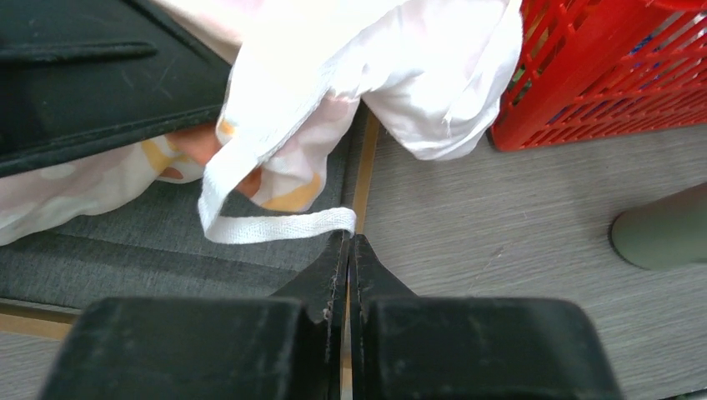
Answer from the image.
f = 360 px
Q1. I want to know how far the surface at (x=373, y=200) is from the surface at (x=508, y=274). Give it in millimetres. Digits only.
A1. 145

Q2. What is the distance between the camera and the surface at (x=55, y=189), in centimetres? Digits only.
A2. 15.5

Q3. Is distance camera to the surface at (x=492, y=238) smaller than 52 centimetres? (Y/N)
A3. Y

